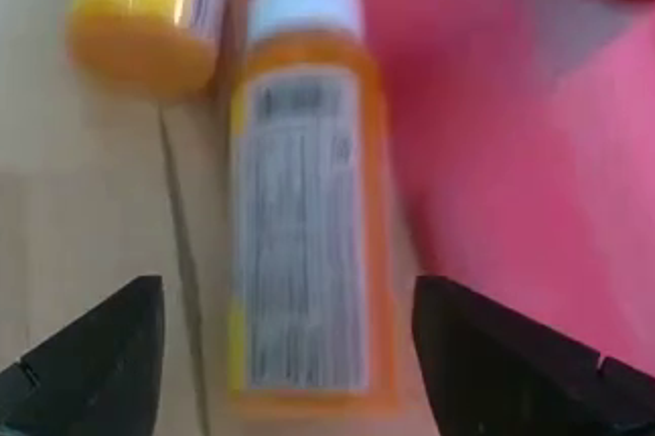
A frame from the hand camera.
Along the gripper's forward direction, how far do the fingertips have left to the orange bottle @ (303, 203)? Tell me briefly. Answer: Along the tool axis, the orange bottle @ (303, 203) sits beyond the tool tip by 0.9 inches.
